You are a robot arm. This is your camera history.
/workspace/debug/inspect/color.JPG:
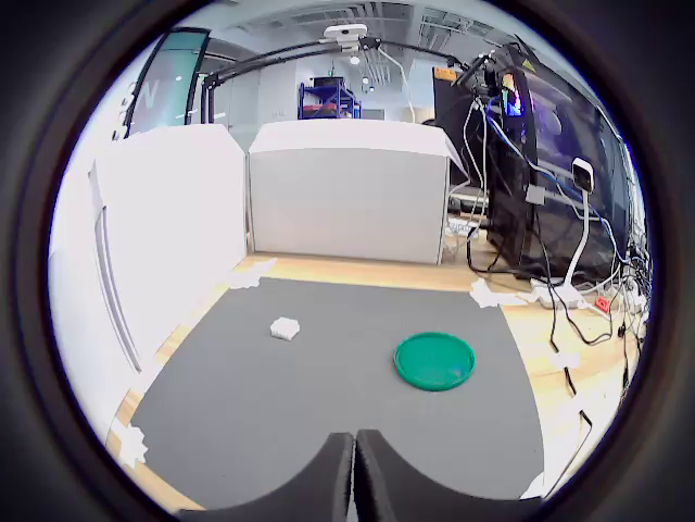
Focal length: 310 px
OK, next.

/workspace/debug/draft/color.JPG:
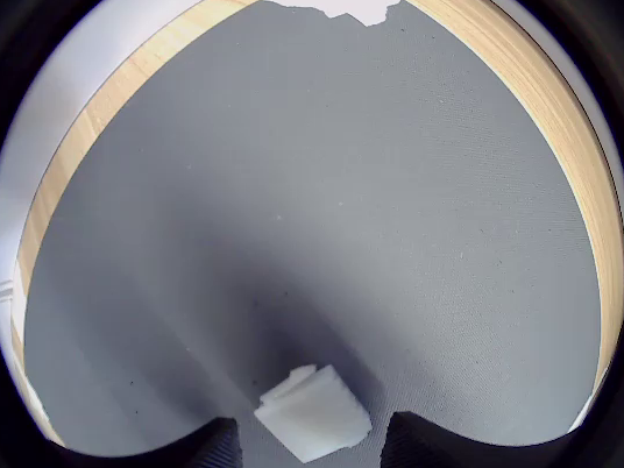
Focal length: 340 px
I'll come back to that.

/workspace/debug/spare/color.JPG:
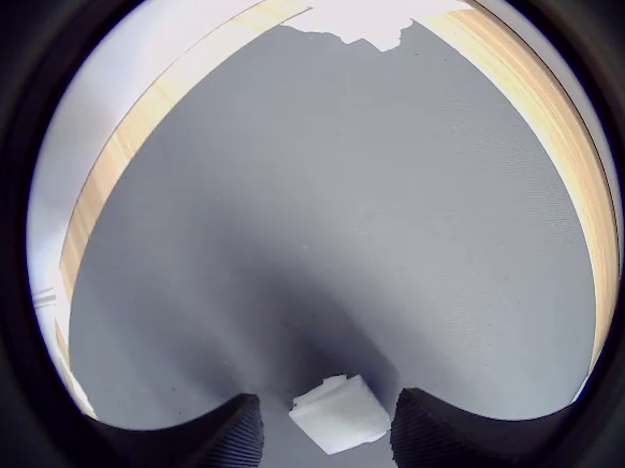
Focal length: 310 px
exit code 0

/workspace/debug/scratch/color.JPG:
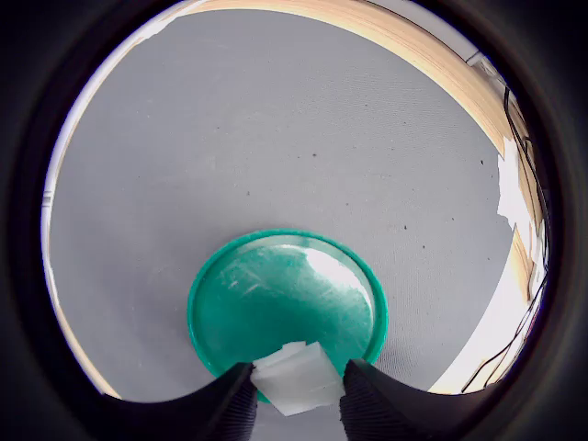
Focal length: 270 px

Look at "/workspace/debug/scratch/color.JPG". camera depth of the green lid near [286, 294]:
0.099 metres
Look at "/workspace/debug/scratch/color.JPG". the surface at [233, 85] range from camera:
0.103 metres
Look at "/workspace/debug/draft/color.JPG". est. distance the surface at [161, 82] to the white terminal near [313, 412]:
0.117 metres
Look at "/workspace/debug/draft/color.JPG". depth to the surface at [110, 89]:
0.091 metres
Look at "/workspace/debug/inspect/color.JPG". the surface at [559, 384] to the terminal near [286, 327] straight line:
0.329 metres
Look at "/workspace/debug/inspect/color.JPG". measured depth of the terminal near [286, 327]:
0.332 metres
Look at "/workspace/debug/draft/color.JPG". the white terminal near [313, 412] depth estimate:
0.076 metres
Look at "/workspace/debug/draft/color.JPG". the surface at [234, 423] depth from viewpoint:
0.077 metres
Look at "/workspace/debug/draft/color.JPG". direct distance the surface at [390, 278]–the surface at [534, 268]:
0.057 metres
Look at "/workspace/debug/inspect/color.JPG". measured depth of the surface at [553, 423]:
0.171 metres
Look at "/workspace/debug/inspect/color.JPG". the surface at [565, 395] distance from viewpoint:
0.200 metres
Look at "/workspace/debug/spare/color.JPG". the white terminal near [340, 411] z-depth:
0.076 metres
